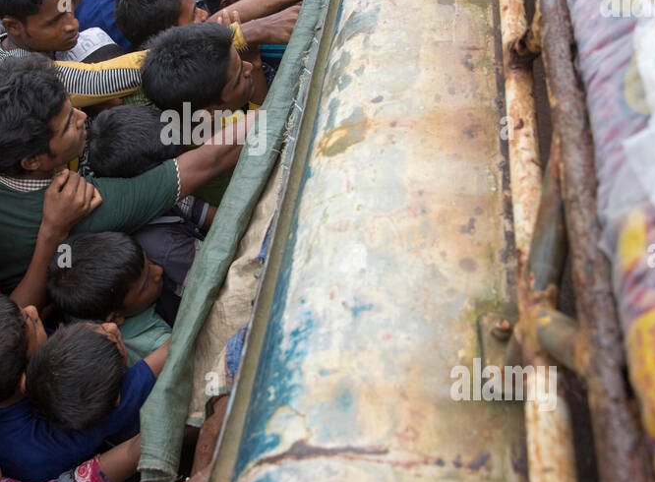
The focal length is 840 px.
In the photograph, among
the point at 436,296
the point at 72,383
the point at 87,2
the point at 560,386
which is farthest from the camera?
the point at 87,2

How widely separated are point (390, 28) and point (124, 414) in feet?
3.93

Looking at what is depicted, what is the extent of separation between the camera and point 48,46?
9.99 feet

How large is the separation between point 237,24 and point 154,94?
0.52 meters

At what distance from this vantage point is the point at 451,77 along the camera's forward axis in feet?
6.06

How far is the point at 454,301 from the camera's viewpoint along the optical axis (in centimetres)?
140

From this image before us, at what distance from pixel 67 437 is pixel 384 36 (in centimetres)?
130

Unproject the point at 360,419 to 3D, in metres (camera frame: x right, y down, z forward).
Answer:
(0.04, 0.25, 1.24)

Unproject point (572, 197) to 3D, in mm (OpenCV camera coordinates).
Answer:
(324, -61, 1179)

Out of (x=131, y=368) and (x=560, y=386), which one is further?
(x=131, y=368)

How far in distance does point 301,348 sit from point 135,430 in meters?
1.10

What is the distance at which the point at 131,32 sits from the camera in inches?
128

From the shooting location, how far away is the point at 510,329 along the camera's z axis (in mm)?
1318

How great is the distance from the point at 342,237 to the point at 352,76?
54 cm

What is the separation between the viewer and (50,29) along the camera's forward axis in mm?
2981

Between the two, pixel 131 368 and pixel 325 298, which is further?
pixel 131 368

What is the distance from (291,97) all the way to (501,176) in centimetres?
79

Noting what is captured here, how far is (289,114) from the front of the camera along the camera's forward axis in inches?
84.2

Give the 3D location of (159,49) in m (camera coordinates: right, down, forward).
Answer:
(-0.55, -0.63, 2.69)

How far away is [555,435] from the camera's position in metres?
1.06

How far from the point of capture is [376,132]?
1.71 m

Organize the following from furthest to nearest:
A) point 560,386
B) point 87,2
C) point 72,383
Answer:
point 87,2
point 72,383
point 560,386
